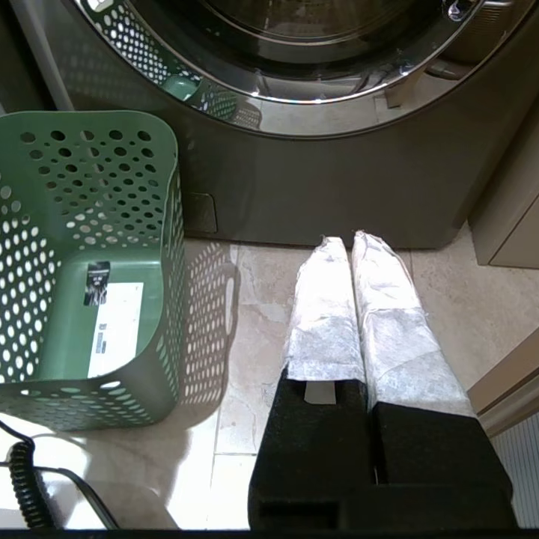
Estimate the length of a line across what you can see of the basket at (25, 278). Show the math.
Real span ≈ 39.5 cm
Opposite edges: (24, 112), (27, 419)
Span in the image = √((27 - 24)² + (419 - 112)²) = 307 px
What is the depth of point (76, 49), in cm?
58.7
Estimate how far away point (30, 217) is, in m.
0.736
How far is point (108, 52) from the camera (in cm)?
57.9
